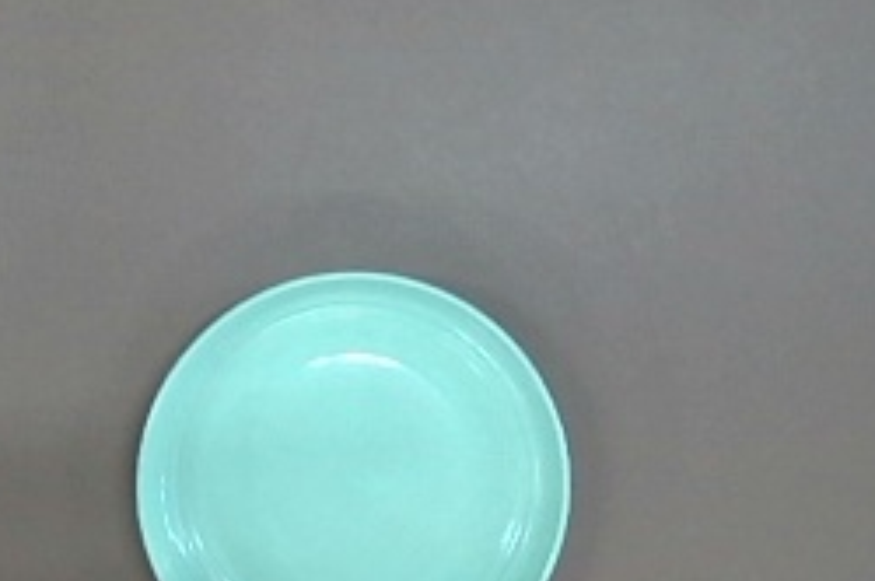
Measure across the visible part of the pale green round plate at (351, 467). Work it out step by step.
Actual size ≈ 19.8 cm
Opposite edges: (138, 486), (568, 486)
Size in the image = 568 − 138 = 430 px
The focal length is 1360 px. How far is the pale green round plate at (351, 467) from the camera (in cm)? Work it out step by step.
Depth = focal length × actual size ÷ size in the image = 1360 × 19.8 ÷ 430 = 62.6 cm
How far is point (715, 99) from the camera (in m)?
0.641
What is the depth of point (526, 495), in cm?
63.9
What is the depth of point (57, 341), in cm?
64.0
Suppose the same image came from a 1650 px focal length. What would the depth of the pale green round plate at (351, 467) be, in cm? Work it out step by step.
Depth = focal length × actual size ÷ size in the image = 1650 × 19.8 ÷ 430 = 76.0 cm
